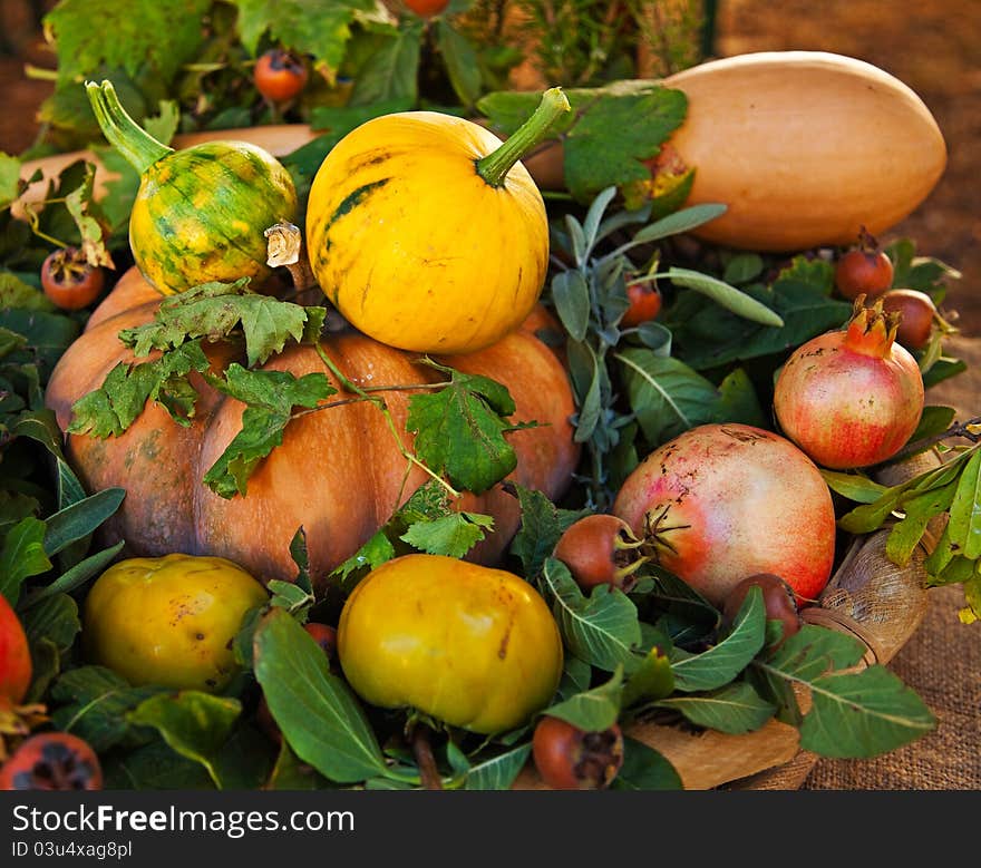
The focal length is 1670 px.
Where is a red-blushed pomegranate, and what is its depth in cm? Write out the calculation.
Pixel: (732, 510)
Opposite edges: (625, 481), (833, 537)
Apparent size = sqrt((833 - 625)^2 + (537 - 481)^2) = 215 px
Actual size: about 9.4 cm
Distance from the camera = focal length * actual size / apparent size = 1670 * 9.4 / 215 = 73.0 cm
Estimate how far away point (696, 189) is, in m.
0.903
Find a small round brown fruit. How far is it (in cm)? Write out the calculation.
Pixel: (576, 754)
Opposite edges: (532, 747), (622, 763)
Apparent size = sqrt((622 - 532)^2 + (763 - 747)^2) = 91 px
Actual size: about 3.3 cm
Distance from the camera = focal length * actual size / apparent size = 1670 * 3.3 / 91 = 60.6 cm
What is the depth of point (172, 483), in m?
0.717
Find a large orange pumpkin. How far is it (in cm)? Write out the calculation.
Pixel: (310, 457)
Opposite edges: (69, 452), (573, 444)
Apparent size = sqrt((573 - 69)^2 + (452 - 444)^2) = 504 px
Actual size: about 21.7 cm
Distance from the camera = focal length * actual size / apparent size = 1670 * 21.7 / 504 = 71.9 cm
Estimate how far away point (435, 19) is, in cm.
100.3
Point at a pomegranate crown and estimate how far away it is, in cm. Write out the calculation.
Pixel: (872, 329)
Opposite edges: (864, 295), (875, 354)
Apparent size = sqrt((875 - 864)^2 + (354 - 295)^2) = 60 px
Actual size: about 2.7 cm
Distance from the camera = focal length * actual size / apparent size = 1670 * 2.7 / 60 = 75.2 cm
